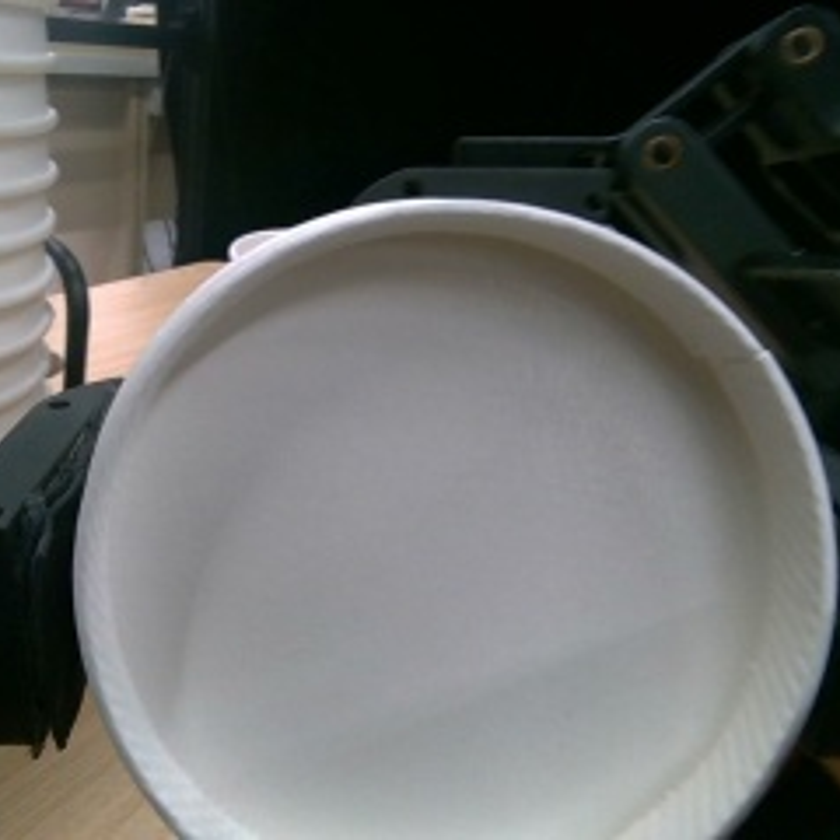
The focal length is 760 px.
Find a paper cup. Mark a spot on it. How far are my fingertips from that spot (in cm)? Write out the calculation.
Where the fingertips would meet: pixel (375, 470), depth ≈ 11.4 cm
Paper cup: pixel (453, 526), depth ≈ 8.2 cm
Ahead = object depth − fingertip depth = 8.2 − 11.4 = -3.2 cm
Right of the fingertips ≈ 0.6 cm
Down from the fingertips ≈ 0.4 cm
Distance = √(ahead² + right² + down²) = √((-3.2)² + 0.6² + 0.4²) = 3.3 cm
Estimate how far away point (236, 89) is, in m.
1.331
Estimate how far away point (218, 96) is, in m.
1.354
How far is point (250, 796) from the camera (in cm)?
8.0
